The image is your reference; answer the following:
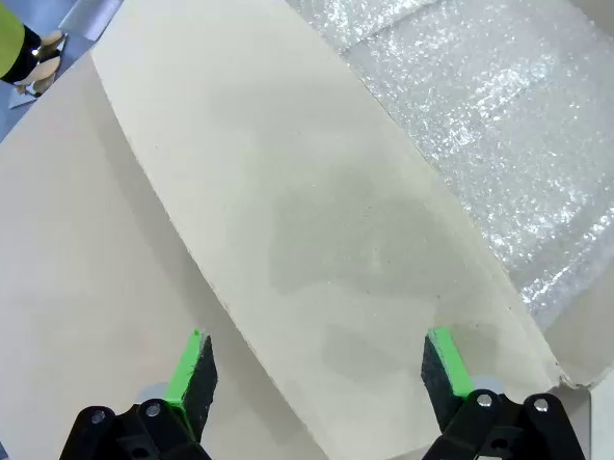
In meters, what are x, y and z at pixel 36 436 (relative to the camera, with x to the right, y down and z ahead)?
(-0.263, 0.201, 0.258)

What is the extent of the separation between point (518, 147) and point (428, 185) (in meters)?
0.133

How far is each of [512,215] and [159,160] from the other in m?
0.221

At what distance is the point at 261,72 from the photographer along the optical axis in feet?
0.545

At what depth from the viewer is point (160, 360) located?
24.9 cm

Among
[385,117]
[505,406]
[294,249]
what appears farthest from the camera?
[294,249]

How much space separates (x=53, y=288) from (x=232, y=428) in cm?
19.0

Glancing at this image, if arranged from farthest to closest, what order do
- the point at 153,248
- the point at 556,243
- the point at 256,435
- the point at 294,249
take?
the point at 153,248
the point at 256,435
the point at 556,243
the point at 294,249

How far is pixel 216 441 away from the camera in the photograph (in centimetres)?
23.7

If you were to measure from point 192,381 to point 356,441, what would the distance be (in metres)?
0.106

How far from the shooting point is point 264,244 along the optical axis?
0.180 meters

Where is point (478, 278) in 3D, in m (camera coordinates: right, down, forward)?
(0.067, 0.019, 0.136)

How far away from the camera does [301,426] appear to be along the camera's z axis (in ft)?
0.759

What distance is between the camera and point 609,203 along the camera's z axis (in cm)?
20.7

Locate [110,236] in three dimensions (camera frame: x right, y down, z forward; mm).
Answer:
(-152, 4, 265)

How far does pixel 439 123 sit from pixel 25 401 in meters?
0.431

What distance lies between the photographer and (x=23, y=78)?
129.9 cm

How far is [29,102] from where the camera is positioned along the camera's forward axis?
1.421 meters

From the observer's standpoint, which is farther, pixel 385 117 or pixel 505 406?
pixel 385 117

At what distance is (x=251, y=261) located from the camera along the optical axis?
18.5 centimetres

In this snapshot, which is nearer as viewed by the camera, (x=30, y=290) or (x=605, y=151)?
(x=605, y=151)

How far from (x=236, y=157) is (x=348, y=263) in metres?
0.074
